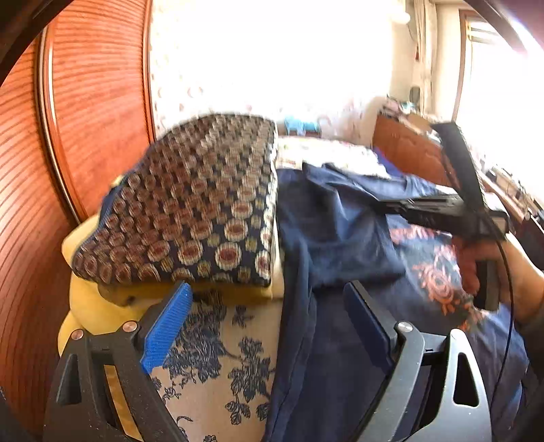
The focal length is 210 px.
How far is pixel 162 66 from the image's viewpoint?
1290mm

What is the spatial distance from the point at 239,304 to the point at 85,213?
2.046 feet

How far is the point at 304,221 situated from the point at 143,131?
3.339 ft

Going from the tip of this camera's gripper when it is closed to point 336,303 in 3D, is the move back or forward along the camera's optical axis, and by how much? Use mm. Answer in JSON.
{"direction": "forward", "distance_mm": 30}

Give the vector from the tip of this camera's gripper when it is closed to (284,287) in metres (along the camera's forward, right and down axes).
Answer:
(0.032, 0.014, 0.011)

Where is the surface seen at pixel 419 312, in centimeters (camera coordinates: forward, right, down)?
(15.2, 14.7, 8.0)

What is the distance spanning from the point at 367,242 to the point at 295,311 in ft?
0.398

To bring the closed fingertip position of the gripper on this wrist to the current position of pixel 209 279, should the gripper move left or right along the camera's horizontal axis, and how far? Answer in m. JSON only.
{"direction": "left", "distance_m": 0.035}

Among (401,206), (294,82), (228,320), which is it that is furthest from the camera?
(294,82)

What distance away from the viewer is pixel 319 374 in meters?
0.114

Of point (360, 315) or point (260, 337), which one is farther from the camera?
point (260, 337)

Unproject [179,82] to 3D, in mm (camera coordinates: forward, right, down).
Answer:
(1432, -790, -1326)

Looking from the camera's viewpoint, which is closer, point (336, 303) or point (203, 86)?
point (336, 303)

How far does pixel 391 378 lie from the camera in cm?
4.3

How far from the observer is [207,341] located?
134 millimetres

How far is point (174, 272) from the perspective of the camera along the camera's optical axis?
122 mm

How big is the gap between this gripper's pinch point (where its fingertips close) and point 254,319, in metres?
0.037

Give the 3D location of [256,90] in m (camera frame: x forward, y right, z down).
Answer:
(1.600, -0.090, -1.245)

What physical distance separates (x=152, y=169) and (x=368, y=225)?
25.6 cm

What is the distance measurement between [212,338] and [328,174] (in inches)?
11.16

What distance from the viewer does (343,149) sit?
1.239 m

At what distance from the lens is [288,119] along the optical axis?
1.787 m

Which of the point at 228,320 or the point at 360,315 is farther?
the point at 228,320

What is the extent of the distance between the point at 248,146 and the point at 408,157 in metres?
1.887

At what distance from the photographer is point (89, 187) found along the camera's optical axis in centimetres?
47.8

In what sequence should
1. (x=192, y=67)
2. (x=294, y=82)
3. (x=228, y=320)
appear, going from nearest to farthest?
(x=228, y=320), (x=192, y=67), (x=294, y=82)

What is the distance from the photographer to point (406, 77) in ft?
4.756
